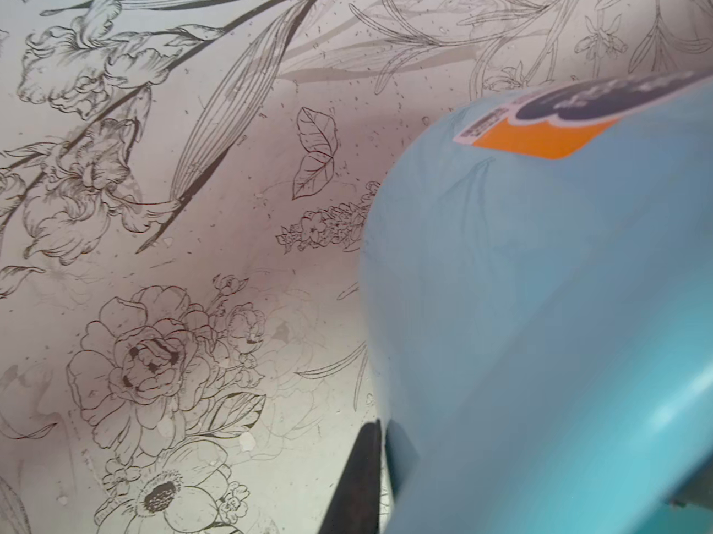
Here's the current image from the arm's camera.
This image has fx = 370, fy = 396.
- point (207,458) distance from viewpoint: 27.8 centimetres
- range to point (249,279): 27.9 centimetres
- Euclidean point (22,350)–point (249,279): 16.4 centimetres
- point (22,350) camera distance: 29.9 centimetres
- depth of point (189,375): 28.2 centimetres
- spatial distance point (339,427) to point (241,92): 23.9 centimetres
